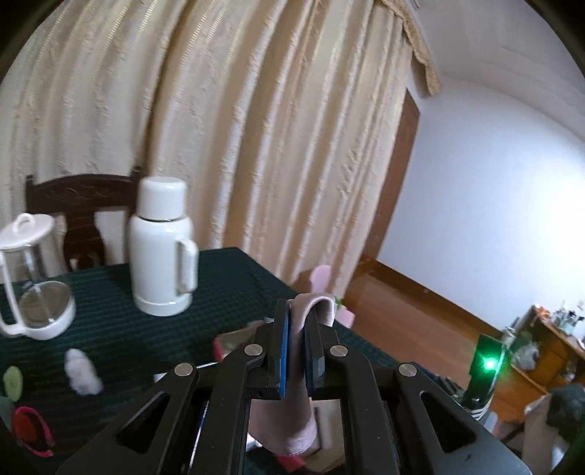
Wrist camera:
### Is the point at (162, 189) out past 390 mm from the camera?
Nope

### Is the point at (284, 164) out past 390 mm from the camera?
Yep

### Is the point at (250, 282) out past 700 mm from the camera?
Nope

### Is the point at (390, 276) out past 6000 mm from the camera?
Nope

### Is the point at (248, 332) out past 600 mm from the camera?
Nope

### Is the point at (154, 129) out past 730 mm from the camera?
Nope

